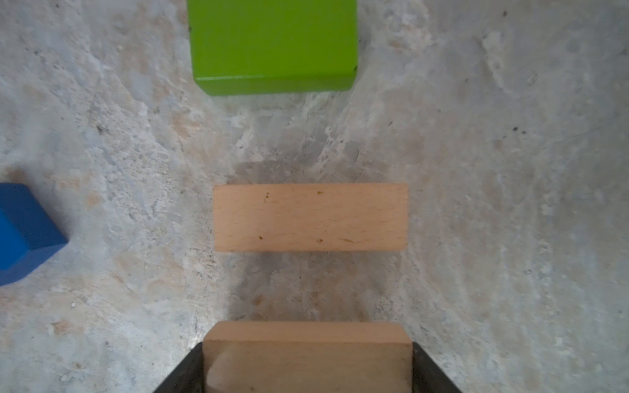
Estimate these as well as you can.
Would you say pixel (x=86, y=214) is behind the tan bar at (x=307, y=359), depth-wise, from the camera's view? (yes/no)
yes

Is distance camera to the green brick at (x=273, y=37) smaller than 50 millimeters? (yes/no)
no

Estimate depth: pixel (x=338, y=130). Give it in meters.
That's 0.107 meters.

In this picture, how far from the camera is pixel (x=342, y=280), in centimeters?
10.6 centimeters.

